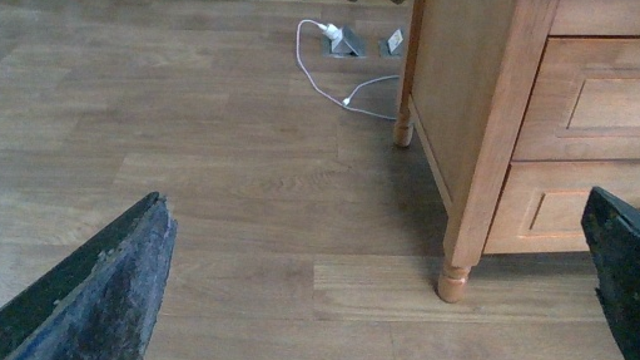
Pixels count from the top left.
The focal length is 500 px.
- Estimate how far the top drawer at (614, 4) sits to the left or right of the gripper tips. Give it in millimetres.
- 247 millimeters to the right.
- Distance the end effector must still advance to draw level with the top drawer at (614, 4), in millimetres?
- About 345 millimeters along the axis.
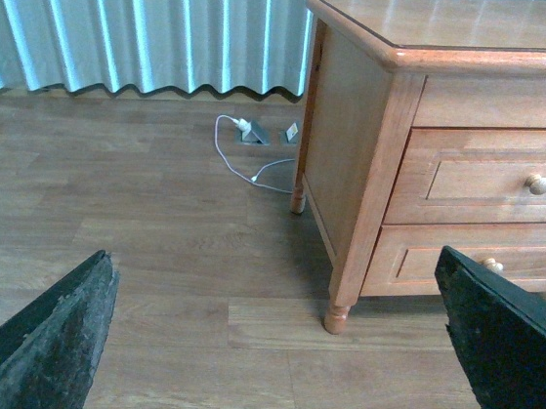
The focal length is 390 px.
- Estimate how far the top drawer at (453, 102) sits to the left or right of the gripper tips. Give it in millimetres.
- 239 millimeters to the right.
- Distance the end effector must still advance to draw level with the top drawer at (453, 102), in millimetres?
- About 345 millimeters along the axis.
